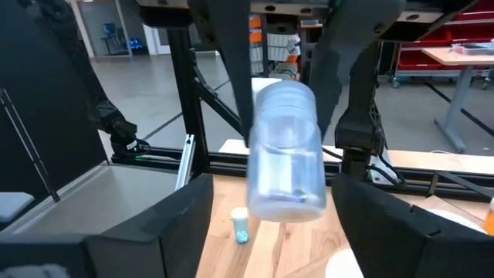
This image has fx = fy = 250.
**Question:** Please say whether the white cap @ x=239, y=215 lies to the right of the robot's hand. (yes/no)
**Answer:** No.

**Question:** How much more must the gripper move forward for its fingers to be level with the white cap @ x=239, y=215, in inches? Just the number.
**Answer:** 9.3

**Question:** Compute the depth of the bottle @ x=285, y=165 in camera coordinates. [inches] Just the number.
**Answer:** 4.0

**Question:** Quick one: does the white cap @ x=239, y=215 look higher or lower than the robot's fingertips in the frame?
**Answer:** Lower.

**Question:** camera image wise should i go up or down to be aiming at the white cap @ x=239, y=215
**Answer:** down

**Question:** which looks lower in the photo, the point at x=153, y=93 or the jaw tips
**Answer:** The jaw tips.

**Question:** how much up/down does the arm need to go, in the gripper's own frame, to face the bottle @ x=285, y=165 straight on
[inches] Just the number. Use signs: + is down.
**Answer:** -0.4

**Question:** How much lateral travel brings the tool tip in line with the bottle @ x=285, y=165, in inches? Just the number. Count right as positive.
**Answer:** +0.2

